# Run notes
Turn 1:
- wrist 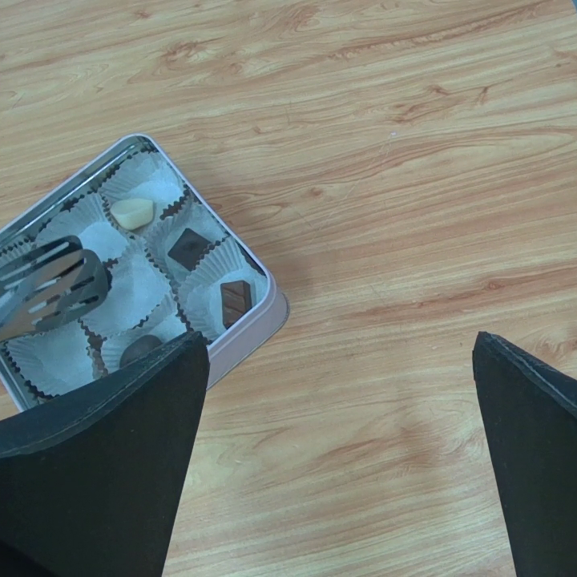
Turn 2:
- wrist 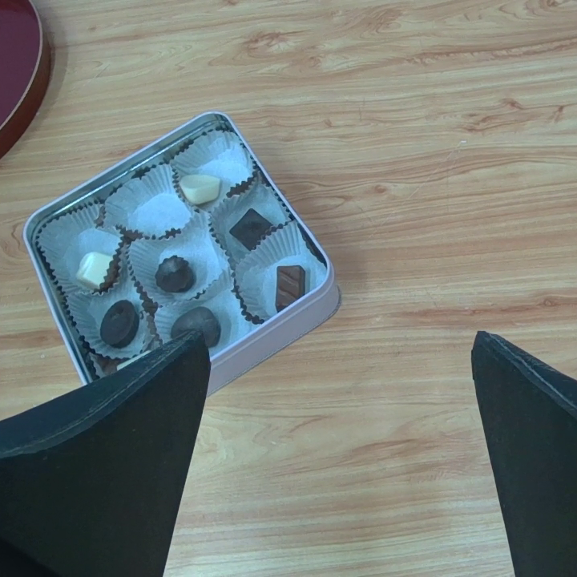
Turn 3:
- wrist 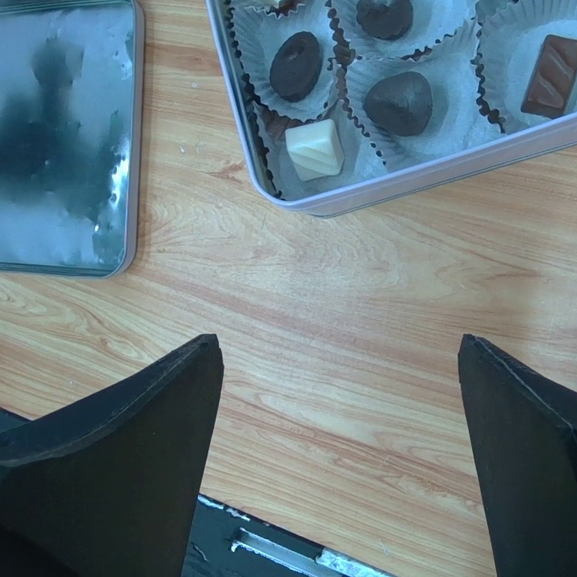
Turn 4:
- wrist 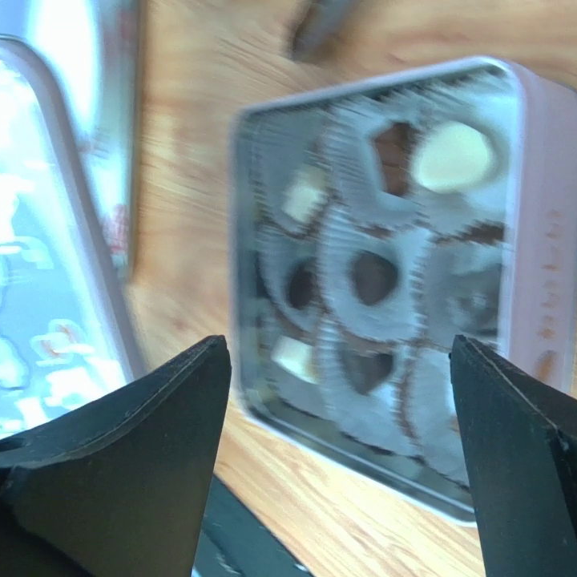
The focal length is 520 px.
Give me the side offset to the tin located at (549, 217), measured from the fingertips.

81 mm to the right

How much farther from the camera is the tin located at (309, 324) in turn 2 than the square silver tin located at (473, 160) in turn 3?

143 mm

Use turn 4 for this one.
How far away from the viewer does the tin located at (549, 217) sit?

197 mm

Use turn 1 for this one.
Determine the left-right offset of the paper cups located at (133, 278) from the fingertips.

156 mm to the left

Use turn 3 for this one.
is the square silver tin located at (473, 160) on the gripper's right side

yes

